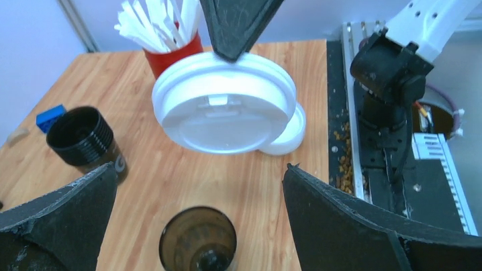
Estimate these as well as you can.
1. what is distance of the white lid at x=223, y=102 to the camera
(in cm) Leave out the unit.
15.2
2. Given the gripper's current pointing direction, how far ahead of the fingertips is the cup at x=93, y=135, in cm? Leave out the unit.
18.6
3. Where does the cup at x=93, y=135 sit laterally compared with the fingertips, in cm? Leave out the unit. Use signs: + is right.
-15.8
4. Which way must you shift to be aligned with the white lid at x=223, y=102: left or right?
right
